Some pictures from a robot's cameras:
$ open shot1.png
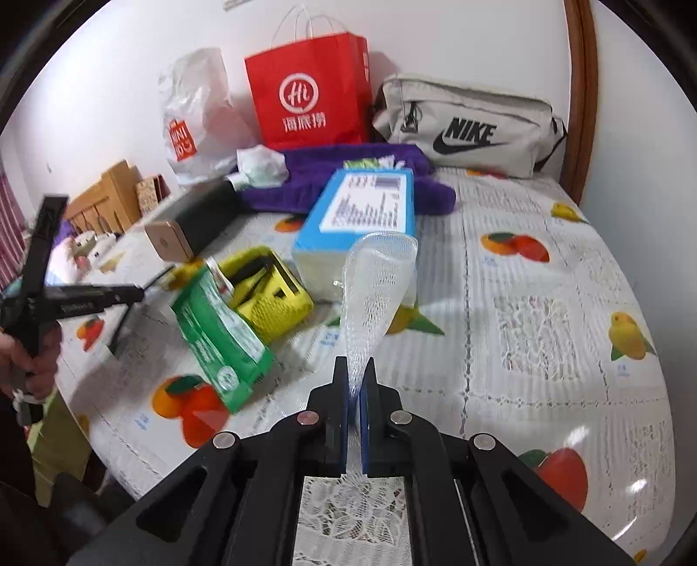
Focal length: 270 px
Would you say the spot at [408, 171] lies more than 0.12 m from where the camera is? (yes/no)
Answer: Yes.
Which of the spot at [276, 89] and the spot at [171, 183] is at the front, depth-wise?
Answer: The spot at [276, 89].
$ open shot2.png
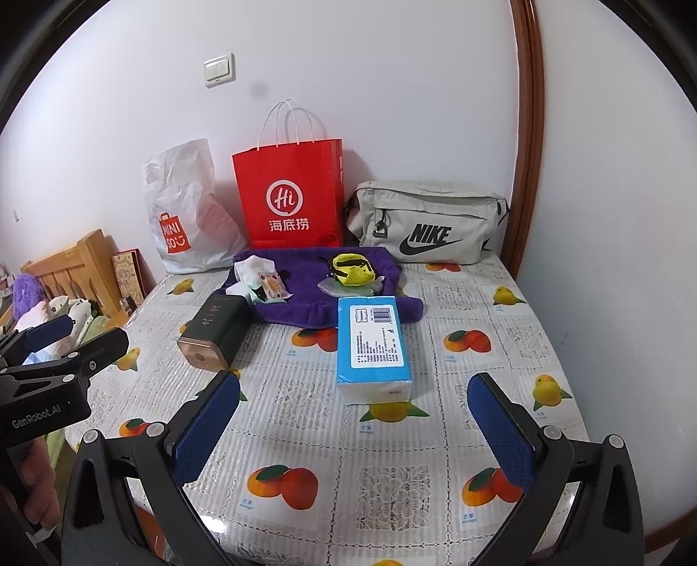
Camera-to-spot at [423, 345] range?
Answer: 0.410 m.
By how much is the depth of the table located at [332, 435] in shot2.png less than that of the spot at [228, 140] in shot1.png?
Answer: 0.167 m.
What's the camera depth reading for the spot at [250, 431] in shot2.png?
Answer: 0.295 m.
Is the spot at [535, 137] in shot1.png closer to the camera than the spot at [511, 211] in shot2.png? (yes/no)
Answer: Yes.
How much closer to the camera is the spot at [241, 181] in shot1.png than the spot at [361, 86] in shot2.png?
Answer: 0.138 m.
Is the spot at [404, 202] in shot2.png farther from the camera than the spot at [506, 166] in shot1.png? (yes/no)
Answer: Yes.
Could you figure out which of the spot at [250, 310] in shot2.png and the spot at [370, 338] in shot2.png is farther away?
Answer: The spot at [250, 310] in shot2.png.
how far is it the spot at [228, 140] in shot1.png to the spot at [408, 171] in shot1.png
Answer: 0.434 m.
